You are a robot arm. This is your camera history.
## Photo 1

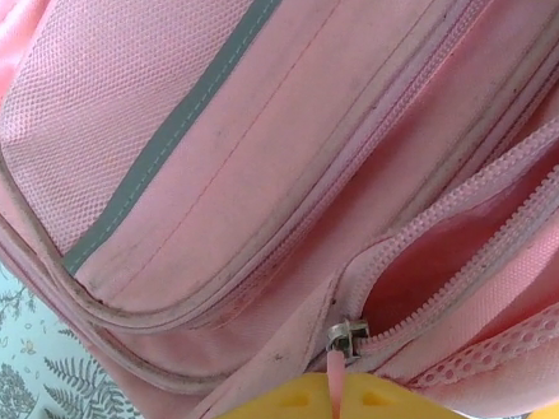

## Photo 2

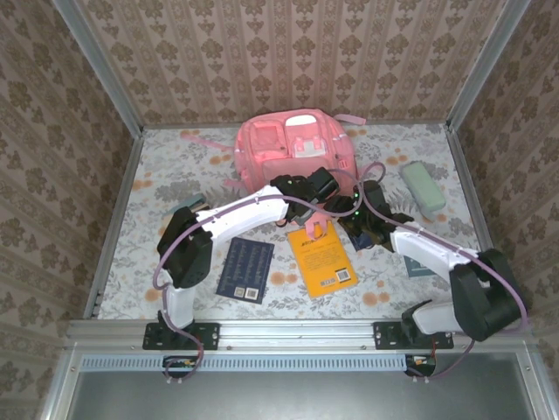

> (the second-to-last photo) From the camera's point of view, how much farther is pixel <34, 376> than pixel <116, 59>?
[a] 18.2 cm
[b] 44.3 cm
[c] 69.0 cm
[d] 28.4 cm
a
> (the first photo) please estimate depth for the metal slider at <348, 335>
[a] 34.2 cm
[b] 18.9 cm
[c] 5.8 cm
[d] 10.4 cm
d
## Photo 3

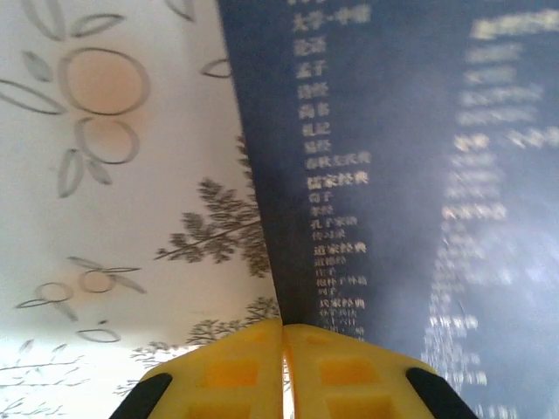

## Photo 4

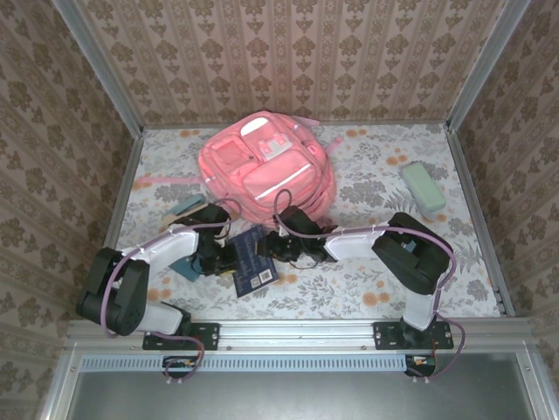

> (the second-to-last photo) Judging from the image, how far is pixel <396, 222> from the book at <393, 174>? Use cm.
1.2 cm
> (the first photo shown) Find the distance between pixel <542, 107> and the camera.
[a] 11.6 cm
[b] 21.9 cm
a
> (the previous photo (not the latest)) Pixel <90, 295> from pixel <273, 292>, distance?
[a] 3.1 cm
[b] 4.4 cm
b
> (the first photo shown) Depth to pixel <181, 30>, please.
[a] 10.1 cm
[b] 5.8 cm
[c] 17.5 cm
c
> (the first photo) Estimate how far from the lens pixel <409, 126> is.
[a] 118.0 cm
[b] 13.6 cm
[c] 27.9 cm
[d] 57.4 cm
b
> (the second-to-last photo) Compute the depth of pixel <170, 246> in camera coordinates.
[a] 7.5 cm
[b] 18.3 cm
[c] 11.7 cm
a
